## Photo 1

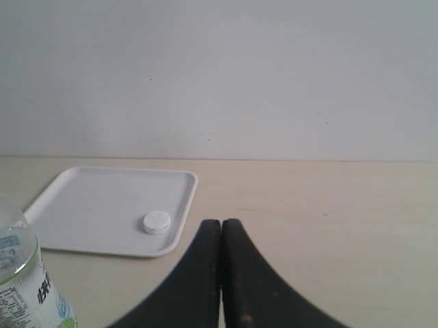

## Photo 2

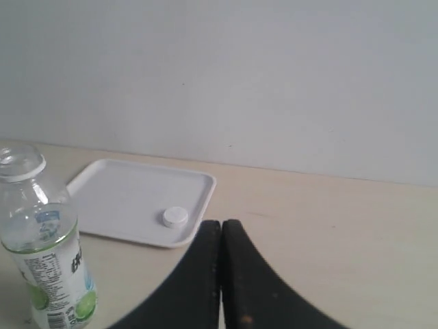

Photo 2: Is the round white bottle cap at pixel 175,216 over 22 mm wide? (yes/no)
Yes.
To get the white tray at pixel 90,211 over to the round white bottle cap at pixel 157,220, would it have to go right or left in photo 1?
Right.
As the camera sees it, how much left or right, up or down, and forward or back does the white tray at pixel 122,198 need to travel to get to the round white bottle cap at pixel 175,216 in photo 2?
101 mm to the right, then 21 mm down, then 55 mm back.
